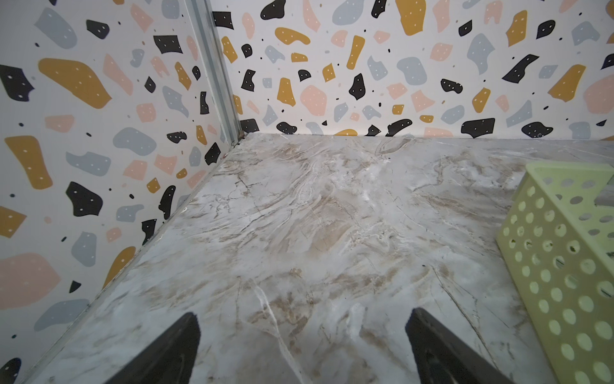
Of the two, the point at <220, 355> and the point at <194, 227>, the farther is the point at <194, 227>.
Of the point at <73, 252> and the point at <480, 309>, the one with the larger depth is the point at <73, 252>.
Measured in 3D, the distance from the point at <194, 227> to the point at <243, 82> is 12.8 inches.
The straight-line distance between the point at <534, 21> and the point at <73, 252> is 27.5 inches.
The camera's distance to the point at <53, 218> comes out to 9.2 inches.
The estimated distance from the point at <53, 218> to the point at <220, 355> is 9.2 inches.
